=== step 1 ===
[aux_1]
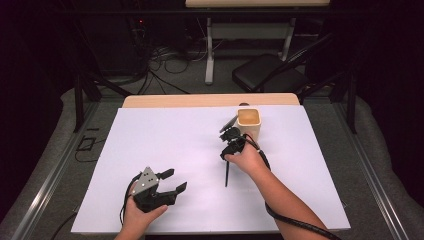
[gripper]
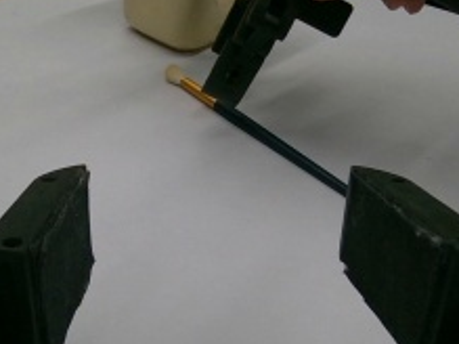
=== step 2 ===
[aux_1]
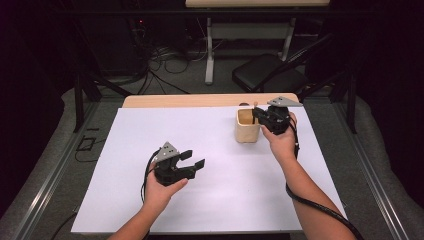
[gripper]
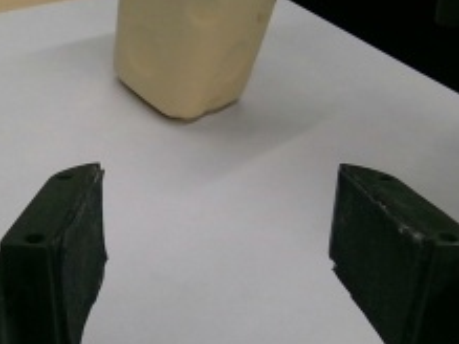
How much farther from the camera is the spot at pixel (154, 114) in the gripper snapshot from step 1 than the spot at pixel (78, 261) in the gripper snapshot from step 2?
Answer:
209 mm
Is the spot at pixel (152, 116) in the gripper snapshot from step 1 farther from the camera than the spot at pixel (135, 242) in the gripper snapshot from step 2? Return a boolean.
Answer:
true
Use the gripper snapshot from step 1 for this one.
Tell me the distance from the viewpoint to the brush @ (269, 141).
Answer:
278 mm
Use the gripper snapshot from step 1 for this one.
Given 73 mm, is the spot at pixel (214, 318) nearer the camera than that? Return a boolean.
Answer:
false
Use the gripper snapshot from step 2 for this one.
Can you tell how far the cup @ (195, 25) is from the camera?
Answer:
267 mm
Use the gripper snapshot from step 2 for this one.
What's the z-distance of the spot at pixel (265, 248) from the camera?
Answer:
254 mm
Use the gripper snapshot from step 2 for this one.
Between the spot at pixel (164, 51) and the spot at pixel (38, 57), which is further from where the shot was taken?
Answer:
the spot at pixel (38, 57)
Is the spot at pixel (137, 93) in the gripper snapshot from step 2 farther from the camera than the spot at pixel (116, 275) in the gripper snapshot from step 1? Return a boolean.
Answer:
true
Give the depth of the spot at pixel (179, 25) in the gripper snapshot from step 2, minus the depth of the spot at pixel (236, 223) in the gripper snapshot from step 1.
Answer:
47 mm
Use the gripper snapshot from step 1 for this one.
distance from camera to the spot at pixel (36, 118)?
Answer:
271 mm
